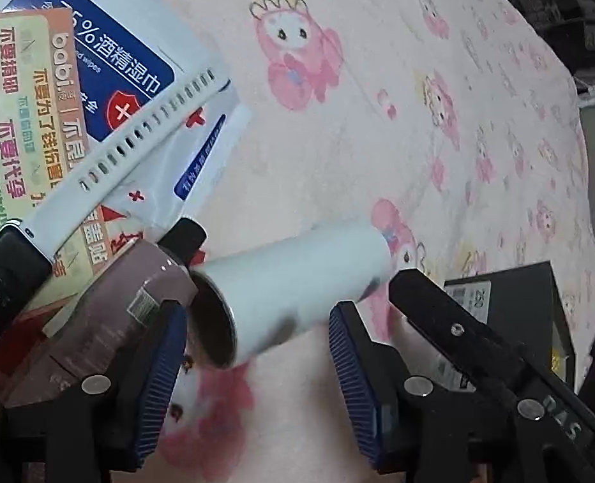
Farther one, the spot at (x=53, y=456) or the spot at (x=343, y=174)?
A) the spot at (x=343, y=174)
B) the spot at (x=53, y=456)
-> A
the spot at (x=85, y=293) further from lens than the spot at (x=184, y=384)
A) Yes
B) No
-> B
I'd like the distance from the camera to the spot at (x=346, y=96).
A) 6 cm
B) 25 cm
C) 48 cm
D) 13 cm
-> B
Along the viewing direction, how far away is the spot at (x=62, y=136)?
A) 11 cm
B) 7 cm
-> A
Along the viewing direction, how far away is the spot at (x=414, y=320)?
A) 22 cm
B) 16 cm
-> B
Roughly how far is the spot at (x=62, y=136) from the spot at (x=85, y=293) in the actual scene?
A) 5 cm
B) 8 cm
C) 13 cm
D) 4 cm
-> A
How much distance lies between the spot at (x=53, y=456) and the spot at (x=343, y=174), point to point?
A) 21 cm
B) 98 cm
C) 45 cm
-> A
